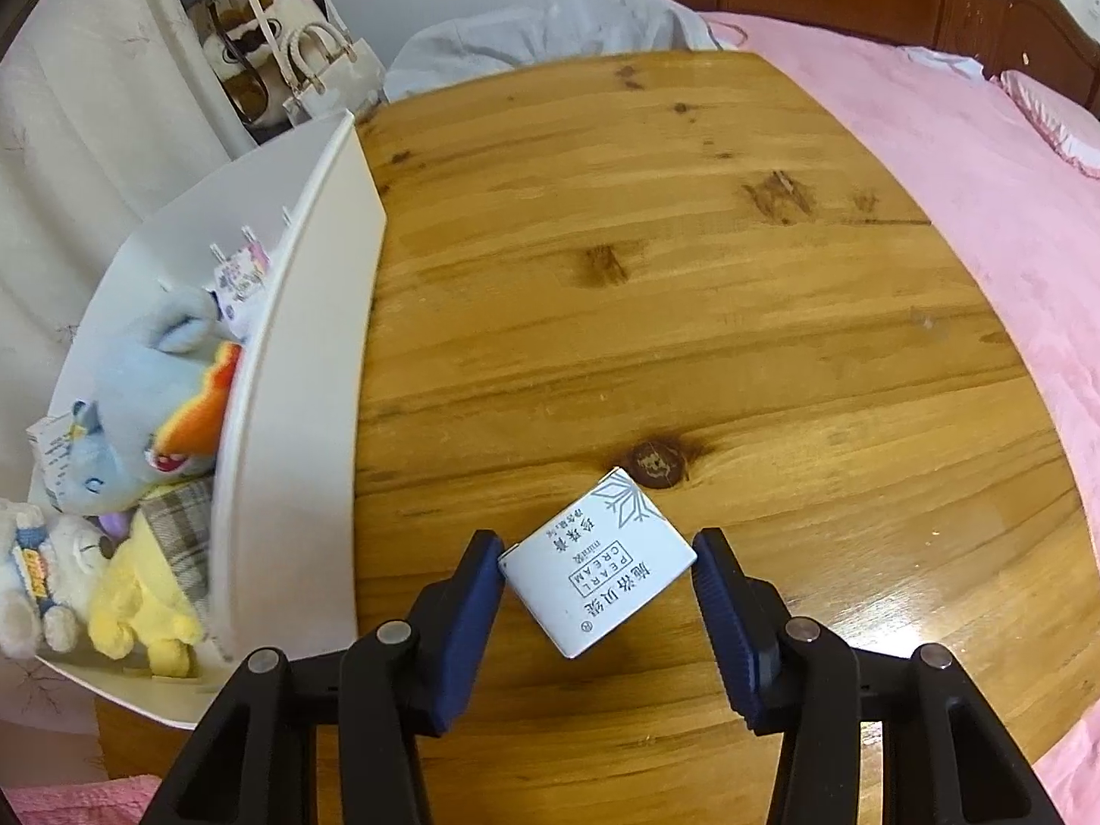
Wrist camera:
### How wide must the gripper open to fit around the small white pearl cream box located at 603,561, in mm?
40 millimetres

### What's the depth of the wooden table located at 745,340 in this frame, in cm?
21.0 centimetres

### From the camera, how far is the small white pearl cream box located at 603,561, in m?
0.108 metres

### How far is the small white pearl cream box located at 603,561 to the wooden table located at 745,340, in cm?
13.9 centimetres

